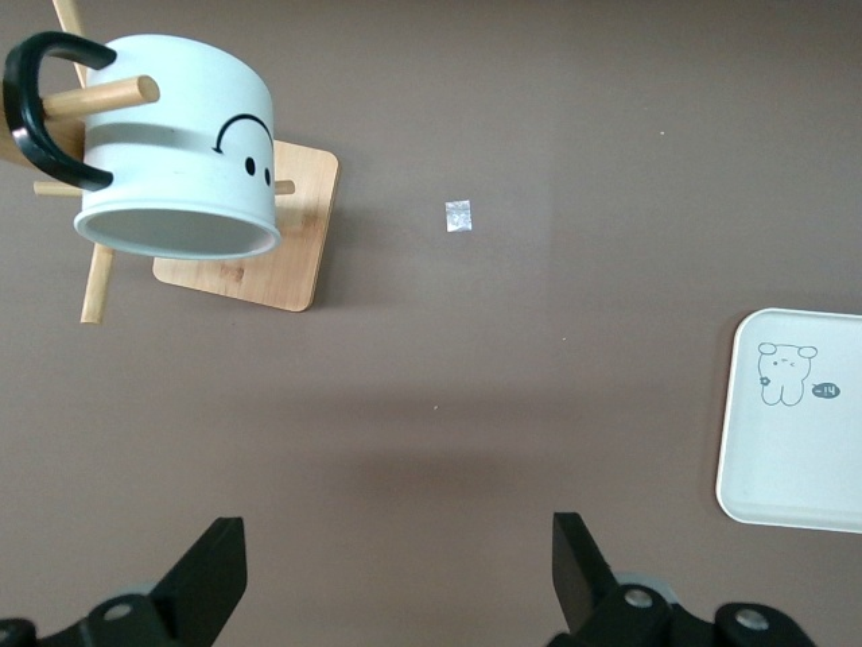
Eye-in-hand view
the small pale scrap lateral position vs fingertips ... 3.4 cm to the right
Own-frame vertical end effector shift toward the small pale scrap ... up
end effector to the small pale scrap axial ... 36.9 cm
